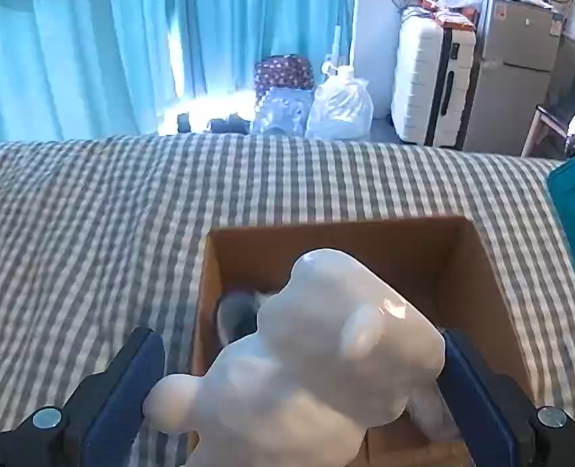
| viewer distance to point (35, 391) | 29.9cm |
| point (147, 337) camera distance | 10.6cm |
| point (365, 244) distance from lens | 33.8cm |
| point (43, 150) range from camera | 57.6cm |
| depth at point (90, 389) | 8.1cm |
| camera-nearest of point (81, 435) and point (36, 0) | Point (81, 435) |
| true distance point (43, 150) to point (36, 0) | 57.2cm |
